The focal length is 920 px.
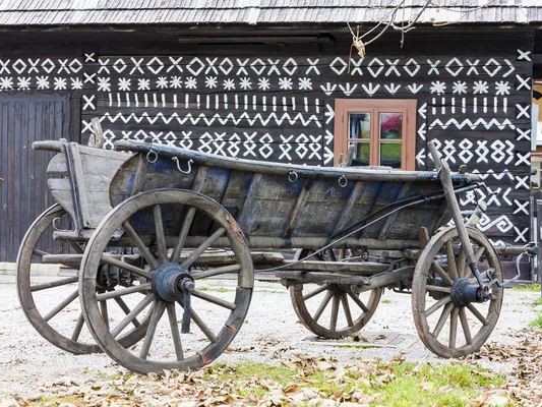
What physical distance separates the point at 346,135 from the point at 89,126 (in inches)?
143

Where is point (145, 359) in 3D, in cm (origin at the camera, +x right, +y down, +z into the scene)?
(-70, 88, 514)

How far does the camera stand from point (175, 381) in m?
5.00

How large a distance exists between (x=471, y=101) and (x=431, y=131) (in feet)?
2.13

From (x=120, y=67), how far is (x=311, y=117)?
110 inches

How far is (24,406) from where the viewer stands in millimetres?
4410

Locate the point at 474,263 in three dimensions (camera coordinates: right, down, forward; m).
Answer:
(1.40, 0.41, 6.33)

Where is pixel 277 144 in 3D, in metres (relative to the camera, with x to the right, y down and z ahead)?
(0.08, -0.80, 12.53)

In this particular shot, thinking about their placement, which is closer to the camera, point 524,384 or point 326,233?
point 524,384

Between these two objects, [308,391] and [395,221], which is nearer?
[308,391]

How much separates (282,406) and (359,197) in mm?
2171

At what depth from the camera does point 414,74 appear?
1221 centimetres

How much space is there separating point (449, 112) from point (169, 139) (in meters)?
3.84

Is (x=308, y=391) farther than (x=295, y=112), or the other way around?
(x=295, y=112)

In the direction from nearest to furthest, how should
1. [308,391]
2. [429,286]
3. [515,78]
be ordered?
1. [308,391]
2. [429,286]
3. [515,78]

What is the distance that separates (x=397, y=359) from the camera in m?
5.92

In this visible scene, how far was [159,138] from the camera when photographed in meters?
12.8

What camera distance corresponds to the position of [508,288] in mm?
11960

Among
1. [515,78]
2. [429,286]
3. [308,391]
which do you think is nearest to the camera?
[308,391]

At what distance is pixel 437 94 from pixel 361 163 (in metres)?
5.25

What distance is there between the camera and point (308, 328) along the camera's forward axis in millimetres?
7159

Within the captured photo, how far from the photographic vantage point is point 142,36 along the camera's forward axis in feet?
41.7

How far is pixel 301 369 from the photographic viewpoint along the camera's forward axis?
5572mm
